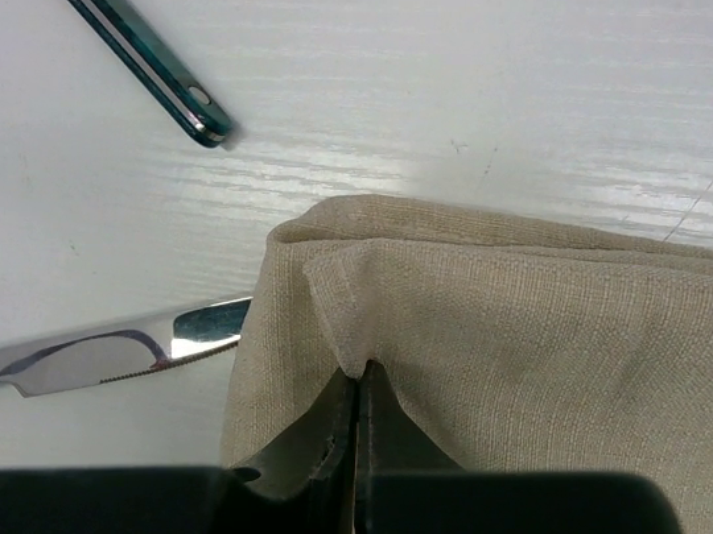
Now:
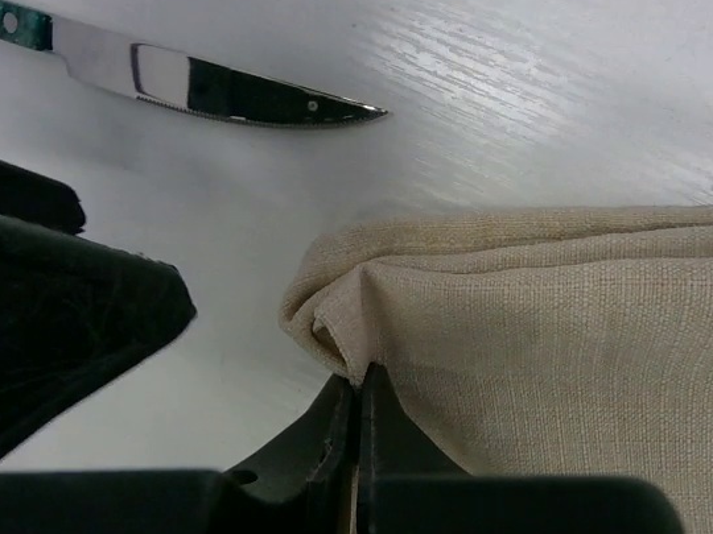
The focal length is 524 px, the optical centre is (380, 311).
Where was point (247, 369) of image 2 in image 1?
out of view
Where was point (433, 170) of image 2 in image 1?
hidden
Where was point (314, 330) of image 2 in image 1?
moved
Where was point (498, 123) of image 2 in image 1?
hidden
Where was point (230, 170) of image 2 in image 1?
hidden
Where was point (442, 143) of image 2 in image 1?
hidden
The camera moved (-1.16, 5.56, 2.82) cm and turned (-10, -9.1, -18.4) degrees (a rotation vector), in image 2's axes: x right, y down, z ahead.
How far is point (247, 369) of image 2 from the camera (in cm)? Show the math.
Same point in image 1: out of view, so can't triangulate
Depth by eye ≈ 18.3 cm
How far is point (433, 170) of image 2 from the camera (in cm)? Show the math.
Same point in image 1: hidden, so can't triangulate
Depth by eye ≈ 14.2 cm
